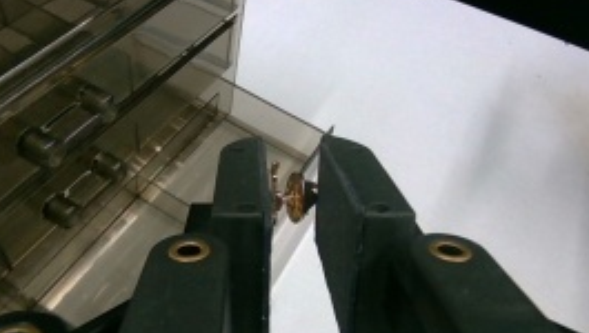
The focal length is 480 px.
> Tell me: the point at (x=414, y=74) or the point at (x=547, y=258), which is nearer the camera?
the point at (x=547, y=258)
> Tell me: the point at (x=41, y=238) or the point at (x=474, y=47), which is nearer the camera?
the point at (x=41, y=238)
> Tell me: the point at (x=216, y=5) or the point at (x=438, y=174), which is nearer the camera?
the point at (x=216, y=5)
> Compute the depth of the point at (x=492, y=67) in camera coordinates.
approximately 37 cm
